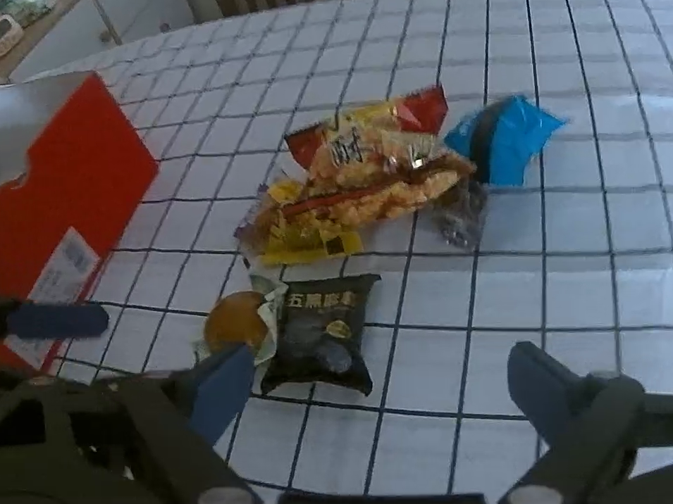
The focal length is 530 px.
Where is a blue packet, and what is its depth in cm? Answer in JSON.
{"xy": [500, 146], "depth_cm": 27.5}
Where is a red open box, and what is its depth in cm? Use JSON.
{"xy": [35, 206], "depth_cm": 28.6}
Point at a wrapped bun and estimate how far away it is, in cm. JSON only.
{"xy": [236, 322], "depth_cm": 25.3}
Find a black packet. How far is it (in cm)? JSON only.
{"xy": [320, 336], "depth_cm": 24.3}
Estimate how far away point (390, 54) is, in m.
0.427
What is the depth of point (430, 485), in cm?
21.2
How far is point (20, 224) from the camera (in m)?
0.275
